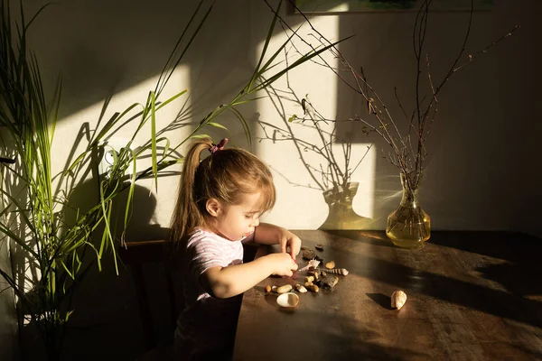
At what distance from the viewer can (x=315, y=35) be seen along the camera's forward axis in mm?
1781

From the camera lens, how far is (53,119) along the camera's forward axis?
185 centimetres

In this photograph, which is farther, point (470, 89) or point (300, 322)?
point (470, 89)

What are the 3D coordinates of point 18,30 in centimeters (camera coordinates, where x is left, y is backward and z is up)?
(82, -173, 49)

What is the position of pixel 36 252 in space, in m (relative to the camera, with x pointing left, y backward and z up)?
(0.88, -2.02, -0.27)

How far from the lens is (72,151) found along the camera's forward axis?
191 cm

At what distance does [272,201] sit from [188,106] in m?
0.50

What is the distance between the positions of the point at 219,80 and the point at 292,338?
0.97 metres

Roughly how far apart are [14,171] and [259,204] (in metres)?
0.86

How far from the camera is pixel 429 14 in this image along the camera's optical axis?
1.76 meters

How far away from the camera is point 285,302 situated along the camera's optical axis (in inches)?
53.7

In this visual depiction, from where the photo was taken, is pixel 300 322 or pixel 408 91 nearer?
pixel 300 322

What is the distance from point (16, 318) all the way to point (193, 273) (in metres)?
0.96

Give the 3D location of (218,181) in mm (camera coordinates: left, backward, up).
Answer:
(153, -1544, -4)

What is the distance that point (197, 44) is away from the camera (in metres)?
1.80

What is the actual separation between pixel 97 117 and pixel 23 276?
68 cm

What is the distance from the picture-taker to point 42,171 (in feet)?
6.05

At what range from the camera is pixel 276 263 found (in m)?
1.48

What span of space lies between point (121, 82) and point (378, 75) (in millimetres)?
880

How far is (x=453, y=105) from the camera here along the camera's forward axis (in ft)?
6.03

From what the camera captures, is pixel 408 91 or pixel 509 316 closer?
pixel 509 316
